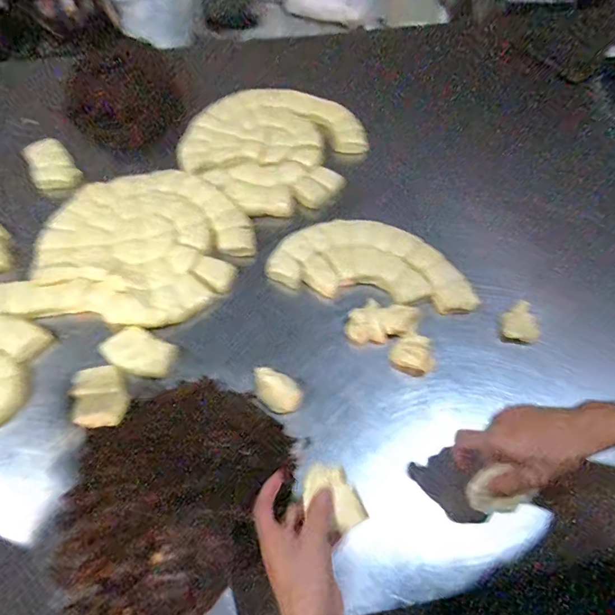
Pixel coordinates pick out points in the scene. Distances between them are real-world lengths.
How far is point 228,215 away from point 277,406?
358 mm

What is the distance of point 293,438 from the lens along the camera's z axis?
0.575 metres

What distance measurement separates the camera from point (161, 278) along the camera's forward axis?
27.32 inches

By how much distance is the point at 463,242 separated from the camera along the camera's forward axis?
73.3 centimetres

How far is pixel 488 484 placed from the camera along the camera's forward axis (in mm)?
447

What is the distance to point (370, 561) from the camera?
0.506 m

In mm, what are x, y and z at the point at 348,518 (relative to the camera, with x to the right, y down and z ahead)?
(40, 206, 420)

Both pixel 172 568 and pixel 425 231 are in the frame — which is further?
pixel 425 231

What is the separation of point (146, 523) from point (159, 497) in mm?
30

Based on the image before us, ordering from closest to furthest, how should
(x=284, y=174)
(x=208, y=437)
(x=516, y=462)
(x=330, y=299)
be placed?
(x=516, y=462)
(x=208, y=437)
(x=330, y=299)
(x=284, y=174)

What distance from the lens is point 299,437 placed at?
57.5 cm

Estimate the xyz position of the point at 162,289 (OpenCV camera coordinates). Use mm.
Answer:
(-231, -29, 683)

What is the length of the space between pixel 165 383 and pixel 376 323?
0.315m

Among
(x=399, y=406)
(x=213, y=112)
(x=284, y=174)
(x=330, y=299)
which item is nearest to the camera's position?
(x=399, y=406)

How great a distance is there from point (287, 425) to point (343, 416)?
3.03 inches

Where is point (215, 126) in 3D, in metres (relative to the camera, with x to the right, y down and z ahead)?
(-0.190, -0.374, 0.891)

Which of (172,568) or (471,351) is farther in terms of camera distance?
(471,351)

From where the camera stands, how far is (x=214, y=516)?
1.657ft

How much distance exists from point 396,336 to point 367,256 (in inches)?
5.67

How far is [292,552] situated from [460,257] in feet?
1.830

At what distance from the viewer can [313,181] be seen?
2.650 feet

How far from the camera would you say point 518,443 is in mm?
431
